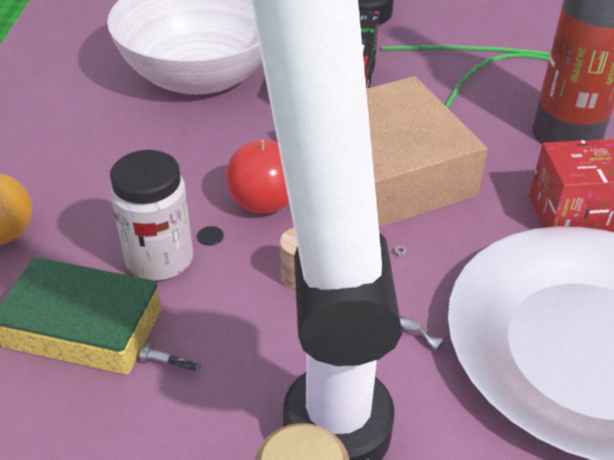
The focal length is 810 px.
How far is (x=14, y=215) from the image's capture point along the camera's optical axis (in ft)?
2.384

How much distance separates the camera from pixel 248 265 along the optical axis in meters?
0.740

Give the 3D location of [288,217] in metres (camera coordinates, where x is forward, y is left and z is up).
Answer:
(0.788, 0.018, 0.012)

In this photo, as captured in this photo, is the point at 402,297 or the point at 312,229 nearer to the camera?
the point at 312,229

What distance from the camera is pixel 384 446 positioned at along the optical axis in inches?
22.92

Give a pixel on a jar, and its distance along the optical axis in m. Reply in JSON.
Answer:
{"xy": [151, 214], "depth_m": 0.664}

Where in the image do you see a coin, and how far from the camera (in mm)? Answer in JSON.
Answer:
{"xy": [210, 235], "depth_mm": 765}

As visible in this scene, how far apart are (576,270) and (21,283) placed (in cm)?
48.2

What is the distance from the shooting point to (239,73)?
2.916 ft

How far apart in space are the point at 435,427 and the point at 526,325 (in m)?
0.131

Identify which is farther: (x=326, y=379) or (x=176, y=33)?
(x=176, y=33)

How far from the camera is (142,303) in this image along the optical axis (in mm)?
658

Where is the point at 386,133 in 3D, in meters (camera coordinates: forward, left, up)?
(0.786, -0.077, 0.094)

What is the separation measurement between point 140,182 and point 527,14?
25.67 inches

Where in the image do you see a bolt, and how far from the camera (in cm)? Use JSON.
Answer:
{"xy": [166, 358], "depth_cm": 65.0}

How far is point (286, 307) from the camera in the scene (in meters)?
0.705

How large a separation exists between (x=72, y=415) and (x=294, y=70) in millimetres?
377

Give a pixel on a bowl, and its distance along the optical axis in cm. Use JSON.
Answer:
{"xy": [187, 41], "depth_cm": 100.2}

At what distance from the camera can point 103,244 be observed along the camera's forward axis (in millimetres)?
759

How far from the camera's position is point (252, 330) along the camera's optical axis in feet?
2.250

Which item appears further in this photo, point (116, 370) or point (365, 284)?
point (116, 370)
